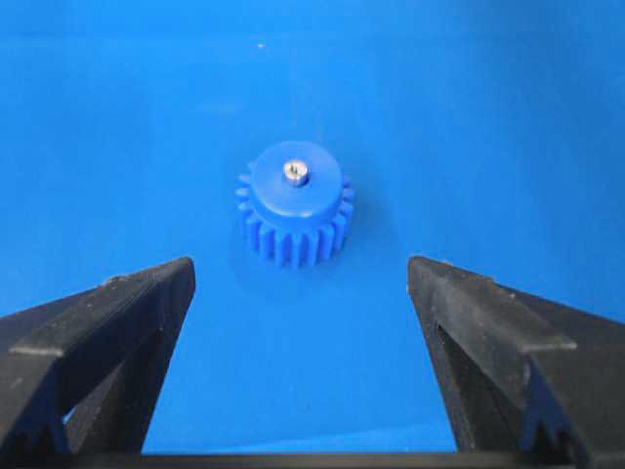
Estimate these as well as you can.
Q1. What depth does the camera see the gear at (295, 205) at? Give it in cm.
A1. 33.1 cm.

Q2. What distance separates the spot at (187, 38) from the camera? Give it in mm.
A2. 452 mm.

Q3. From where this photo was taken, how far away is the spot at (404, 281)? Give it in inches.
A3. 14.3 in.

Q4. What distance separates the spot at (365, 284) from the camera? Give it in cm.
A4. 36.1 cm.

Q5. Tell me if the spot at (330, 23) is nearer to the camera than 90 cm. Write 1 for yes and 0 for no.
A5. 1

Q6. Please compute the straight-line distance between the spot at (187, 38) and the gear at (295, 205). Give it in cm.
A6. 19.2 cm.

